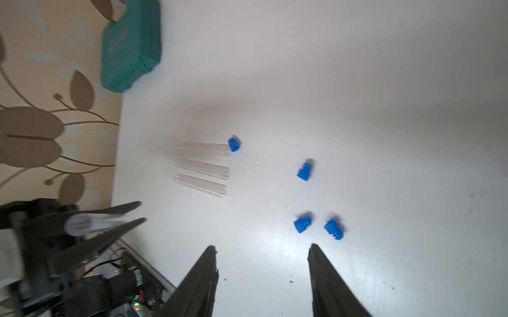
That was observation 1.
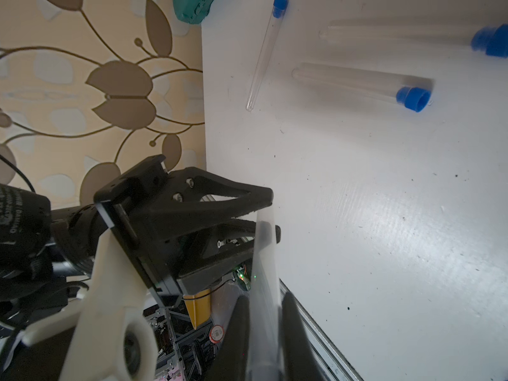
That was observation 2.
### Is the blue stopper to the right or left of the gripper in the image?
right

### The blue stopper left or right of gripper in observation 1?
right

